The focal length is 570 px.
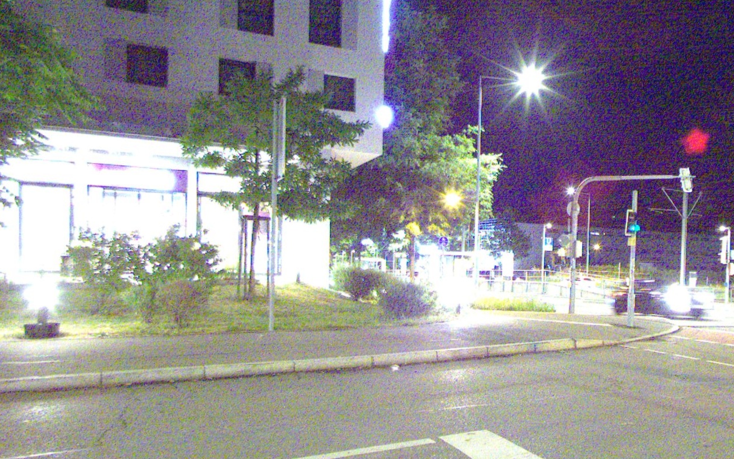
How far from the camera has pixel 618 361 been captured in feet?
26.9

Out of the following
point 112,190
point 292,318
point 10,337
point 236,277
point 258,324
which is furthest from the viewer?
point 112,190

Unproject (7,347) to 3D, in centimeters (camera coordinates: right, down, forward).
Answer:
(-433, 141, 758)

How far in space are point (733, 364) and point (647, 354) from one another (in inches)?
50.9

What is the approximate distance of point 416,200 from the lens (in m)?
30.9

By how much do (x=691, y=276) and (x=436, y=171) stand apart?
4080 cm

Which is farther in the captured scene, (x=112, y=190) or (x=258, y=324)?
(x=112, y=190)

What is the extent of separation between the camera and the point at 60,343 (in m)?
8.04

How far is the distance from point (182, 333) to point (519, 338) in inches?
211

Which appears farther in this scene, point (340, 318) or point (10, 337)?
point (340, 318)

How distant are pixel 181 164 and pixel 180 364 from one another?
14563 mm

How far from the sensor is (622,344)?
1009cm

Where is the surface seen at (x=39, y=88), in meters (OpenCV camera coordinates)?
(-4.33, -1.80, 8.51)

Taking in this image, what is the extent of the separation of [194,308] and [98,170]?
986 cm

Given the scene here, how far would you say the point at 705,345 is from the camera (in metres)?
10.0

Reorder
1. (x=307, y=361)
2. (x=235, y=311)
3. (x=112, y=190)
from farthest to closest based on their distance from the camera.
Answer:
(x=112, y=190) > (x=235, y=311) > (x=307, y=361)

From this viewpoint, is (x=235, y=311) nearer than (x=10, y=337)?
No

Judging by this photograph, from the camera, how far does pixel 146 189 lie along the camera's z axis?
20.6 meters

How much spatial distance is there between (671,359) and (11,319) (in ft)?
34.2

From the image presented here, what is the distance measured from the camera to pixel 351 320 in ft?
35.4

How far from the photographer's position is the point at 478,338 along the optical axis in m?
9.46

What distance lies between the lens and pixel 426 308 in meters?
12.9

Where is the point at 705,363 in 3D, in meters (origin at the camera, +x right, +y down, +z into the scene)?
(5.14, 1.95, 8.02)
